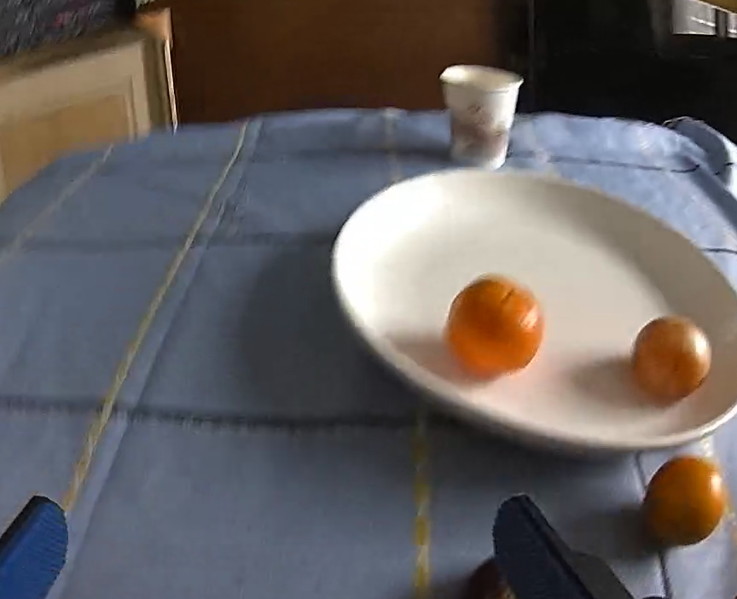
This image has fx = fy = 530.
Operator: What's the depth to the checked blue tablecloth near (270, 324), in cm? Just the number.
Robot: 30
Operator: Need depth of the spot at pixel (152, 532) from the camera. Answer in cm. Just the number.
Robot: 19
Operator: how far away is the paper cup near (478, 114) from the camera in this shot
Answer in cm. Just the number.
Robot: 44
Operator: Would you say the spot at pixel (494, 145) sits under 100 centimeters away from the camera?
Robot: yes
Operator: Given 32 centimeters, is the spot at pixel (217, 568) nearer the camera than that?
Robot: yes
Operator: Determine whether the spot at pixel (124, 194) or the white plate near (542, 220) is closer to the camera.
Robot: white plate near (542, 220)
